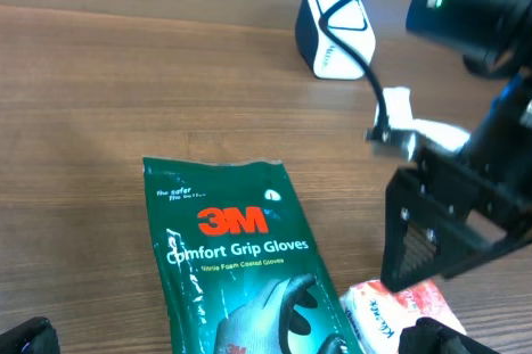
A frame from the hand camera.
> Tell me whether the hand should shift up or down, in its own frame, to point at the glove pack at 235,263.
down
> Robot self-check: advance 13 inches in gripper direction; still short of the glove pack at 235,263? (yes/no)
no
